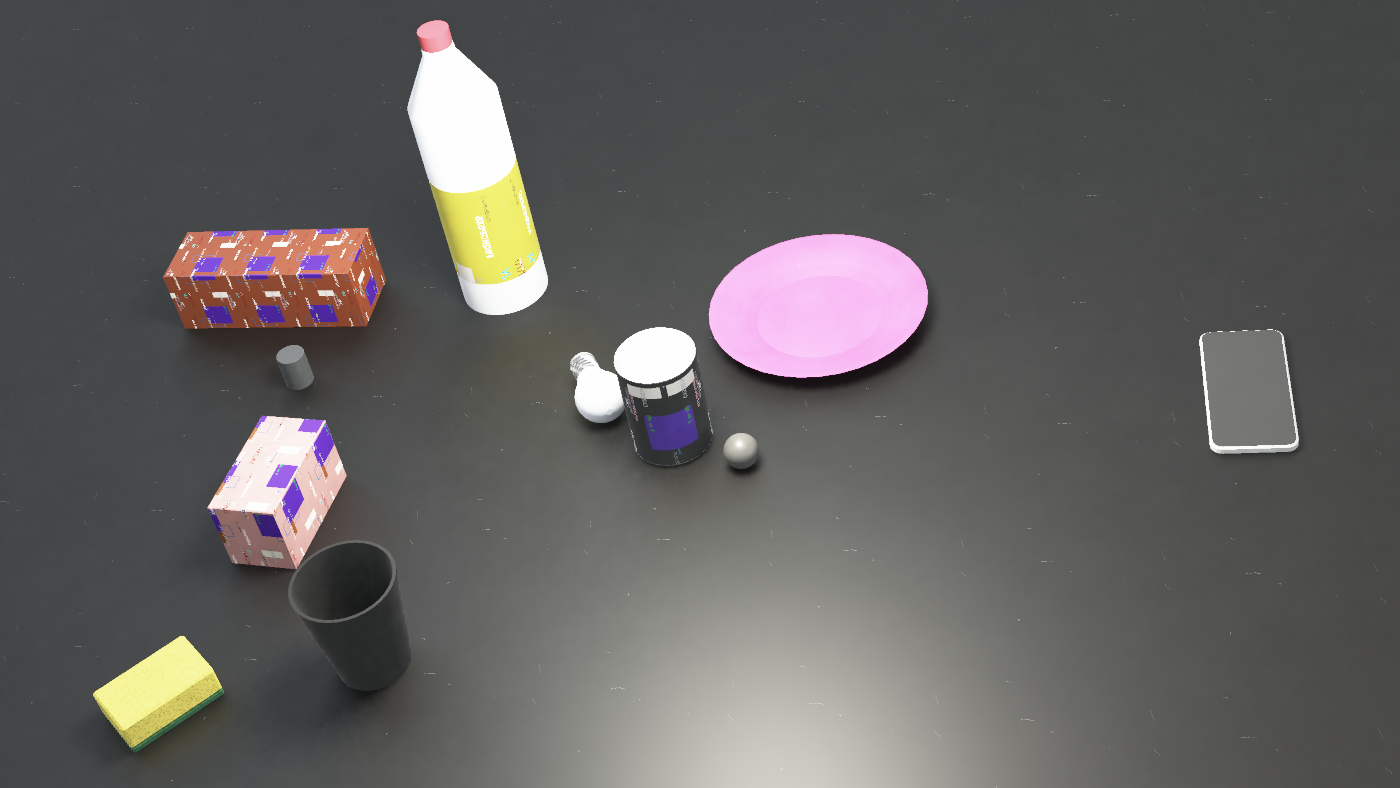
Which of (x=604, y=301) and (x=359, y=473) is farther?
(x=604, y=301)

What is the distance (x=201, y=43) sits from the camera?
2513 millimetres

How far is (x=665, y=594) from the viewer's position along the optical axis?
1.699 meters

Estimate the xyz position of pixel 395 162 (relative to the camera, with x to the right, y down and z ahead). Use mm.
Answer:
(-344, -262, 2248)

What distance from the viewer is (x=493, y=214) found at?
1.935 meters

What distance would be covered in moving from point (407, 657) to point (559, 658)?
0.130 meters

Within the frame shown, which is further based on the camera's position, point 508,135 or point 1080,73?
point 1080,73

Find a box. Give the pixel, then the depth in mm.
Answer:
[276, 278], 2009 mm

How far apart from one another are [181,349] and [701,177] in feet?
1.884

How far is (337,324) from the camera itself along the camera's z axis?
2039 mm

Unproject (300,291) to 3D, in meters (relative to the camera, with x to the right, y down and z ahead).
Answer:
(-0.405, -0.104, 2.016)

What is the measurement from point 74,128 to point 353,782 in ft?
3.718

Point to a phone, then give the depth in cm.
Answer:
(1248, 392), 175.8 cm

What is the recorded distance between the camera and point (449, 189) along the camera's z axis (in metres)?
1.915

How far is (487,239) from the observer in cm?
195.2

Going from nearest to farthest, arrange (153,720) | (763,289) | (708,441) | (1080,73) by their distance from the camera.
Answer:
(153,720) < (708,441) < (763,289) < (1080,73)

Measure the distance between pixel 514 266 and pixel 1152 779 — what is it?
0.832 metres

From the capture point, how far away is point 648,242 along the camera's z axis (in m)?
2.066

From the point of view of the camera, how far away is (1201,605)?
1600mm
